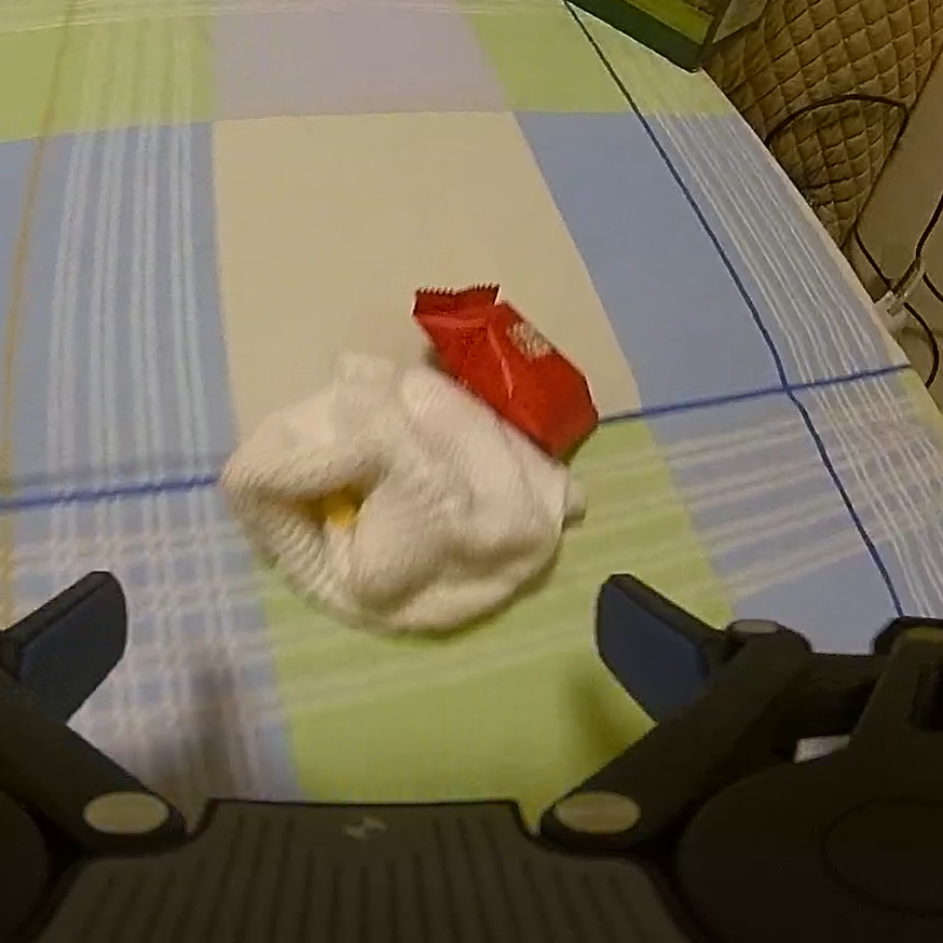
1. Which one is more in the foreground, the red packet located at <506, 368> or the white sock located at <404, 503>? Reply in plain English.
Checking the red packet located at <506, 368> against the white sock located at <404, 503>, the one with less depth is the white sock.
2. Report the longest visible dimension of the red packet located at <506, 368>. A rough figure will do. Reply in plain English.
The estimated length of the red packet located at <506, 368> is 7 cm.
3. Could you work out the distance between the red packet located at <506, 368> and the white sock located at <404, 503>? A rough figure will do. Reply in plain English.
A string stretched from the red packet located at <506, 368> to the white sock located at <404, 503> would measure 7 cm.
